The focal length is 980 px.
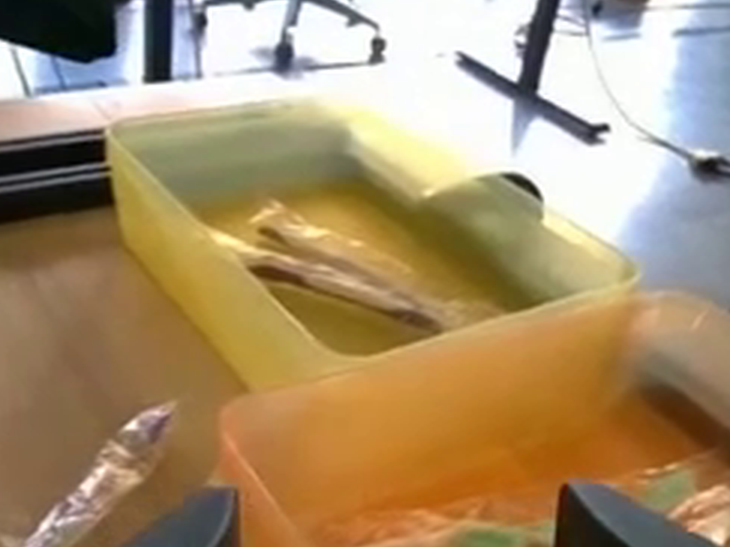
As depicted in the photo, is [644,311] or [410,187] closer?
[644,311]

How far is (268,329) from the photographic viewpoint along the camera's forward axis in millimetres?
426

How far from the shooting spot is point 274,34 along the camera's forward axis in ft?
11.74

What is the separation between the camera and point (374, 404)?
15.34 inches

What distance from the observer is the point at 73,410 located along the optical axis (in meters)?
0.43

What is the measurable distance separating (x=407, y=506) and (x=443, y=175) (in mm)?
264

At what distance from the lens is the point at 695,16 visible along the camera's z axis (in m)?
4.61

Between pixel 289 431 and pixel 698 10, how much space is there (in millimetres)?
4812

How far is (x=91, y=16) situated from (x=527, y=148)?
2845mm

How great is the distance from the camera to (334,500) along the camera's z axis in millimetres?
392

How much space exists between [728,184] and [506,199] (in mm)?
2582

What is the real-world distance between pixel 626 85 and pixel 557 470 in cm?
338.0

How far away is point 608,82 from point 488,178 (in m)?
3.20

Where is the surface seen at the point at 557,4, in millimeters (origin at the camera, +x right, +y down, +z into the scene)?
(630, -880, 3323)

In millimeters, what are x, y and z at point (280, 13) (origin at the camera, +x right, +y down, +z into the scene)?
(-321, -965, 3721)

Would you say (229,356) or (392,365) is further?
(229,356)

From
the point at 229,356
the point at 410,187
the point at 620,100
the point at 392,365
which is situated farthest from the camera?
the point at 620,100

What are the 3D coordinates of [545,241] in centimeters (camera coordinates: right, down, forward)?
(9.9, -1.6, 54.5)

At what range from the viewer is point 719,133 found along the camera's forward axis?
330.4cm

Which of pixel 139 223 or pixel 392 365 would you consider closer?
pixel 392 365

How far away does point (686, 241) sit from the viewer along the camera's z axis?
2595 millimetres

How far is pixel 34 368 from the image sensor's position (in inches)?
17.90

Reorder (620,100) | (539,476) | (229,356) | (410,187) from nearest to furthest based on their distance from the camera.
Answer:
(539,476) < (229,356) < (410,187) < (620,100)
